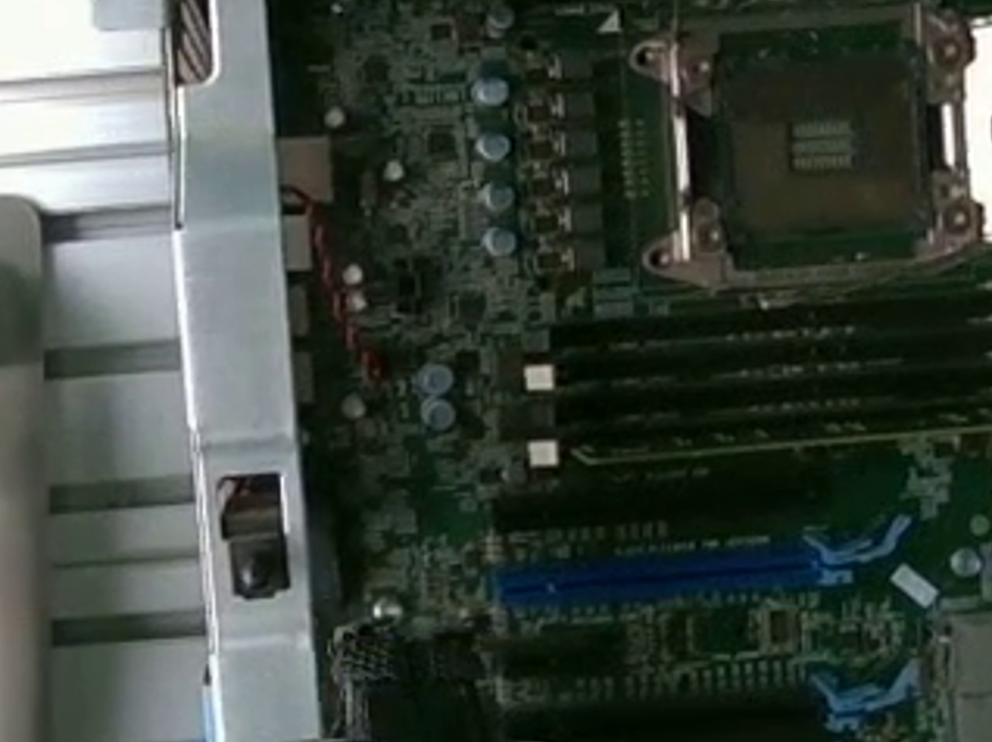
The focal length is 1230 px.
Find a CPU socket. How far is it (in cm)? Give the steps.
Pixel: (818, 132)
Edges: (671, 155), (964, 137)
Span in pixels = sqrt((964 - 671)^2 + (155 - 137)^2) = 294 px
Actual span ≈ 8.3 cm
Distance from the camera = focal length * actual span / span in pixels = 1230 * 8.3 / 294 = 34.7 cm
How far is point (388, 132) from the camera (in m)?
0.342
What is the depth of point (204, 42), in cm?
20.8
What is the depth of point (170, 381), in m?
0.362
